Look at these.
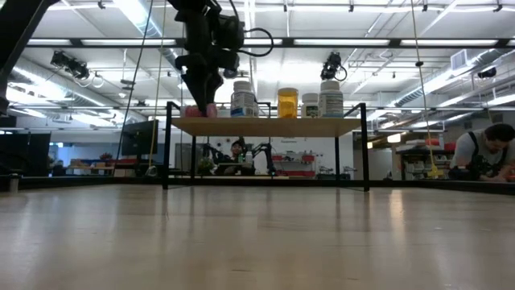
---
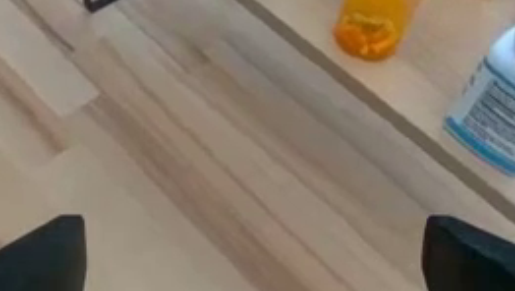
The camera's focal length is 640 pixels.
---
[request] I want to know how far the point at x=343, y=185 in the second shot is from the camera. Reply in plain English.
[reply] Seen from the camera, the point at x=343, y=185 in the second shot lies at a depth of 505 mm.
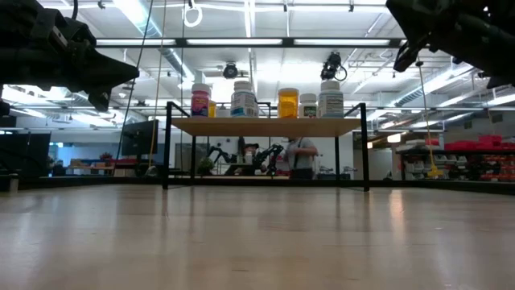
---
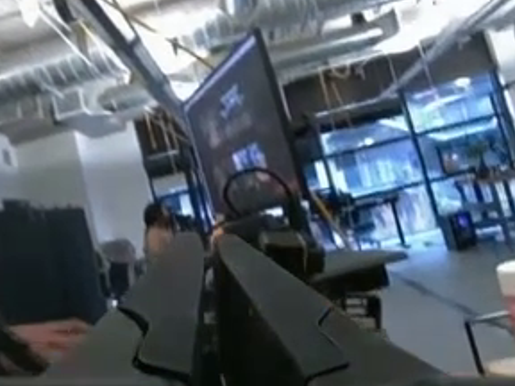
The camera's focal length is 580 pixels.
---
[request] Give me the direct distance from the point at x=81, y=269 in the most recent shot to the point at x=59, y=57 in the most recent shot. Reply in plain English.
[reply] The 3D distance between the point at x=81, y=269 in the most recent shot and the point at x=59, y=57 in the most recent shot comes to 1906 mm.
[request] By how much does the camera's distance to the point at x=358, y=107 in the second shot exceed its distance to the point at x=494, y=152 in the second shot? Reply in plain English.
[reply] Taking the point at x=494, y=152 in the second shot as the reference, the point at x=358, y=107 in the second shot is farther away by 210 mm.
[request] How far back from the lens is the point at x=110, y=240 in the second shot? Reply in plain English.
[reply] The camera sees the point at x=110, y=240 in the second shot at a depth of 448 mm.
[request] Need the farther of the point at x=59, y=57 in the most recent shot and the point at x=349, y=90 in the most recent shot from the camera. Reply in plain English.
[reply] Out of the point at x=59, y=57 in the most recent shot and the point at x=349, y=90 in the most recent shot, the one further from the camera is the point at x=349, y=90 in the most recent shot.
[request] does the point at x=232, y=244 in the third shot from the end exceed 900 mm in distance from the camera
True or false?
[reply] false
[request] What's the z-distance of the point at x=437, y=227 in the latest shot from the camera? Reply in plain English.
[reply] The point at x=437, y=227 in the latest shot appears at a camera distance of 5609 mm.
